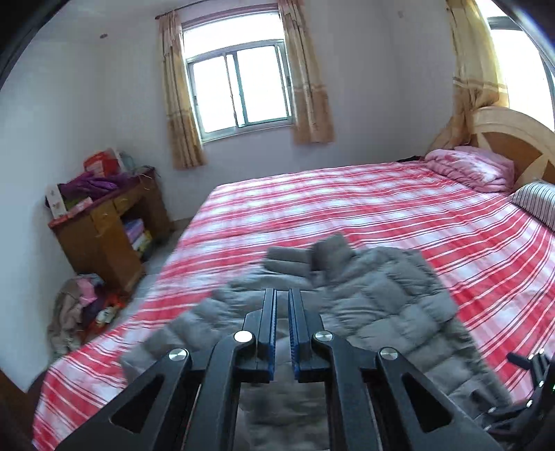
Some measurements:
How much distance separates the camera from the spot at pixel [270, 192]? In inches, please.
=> About 41 in.
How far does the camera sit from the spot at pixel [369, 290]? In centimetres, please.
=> About 36 cm.
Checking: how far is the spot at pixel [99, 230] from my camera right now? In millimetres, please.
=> About 1074 mm.
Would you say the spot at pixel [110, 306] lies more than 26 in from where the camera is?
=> Yes.
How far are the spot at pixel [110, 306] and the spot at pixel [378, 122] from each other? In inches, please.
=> About 115 in.
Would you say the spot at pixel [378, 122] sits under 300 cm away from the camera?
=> Yes.
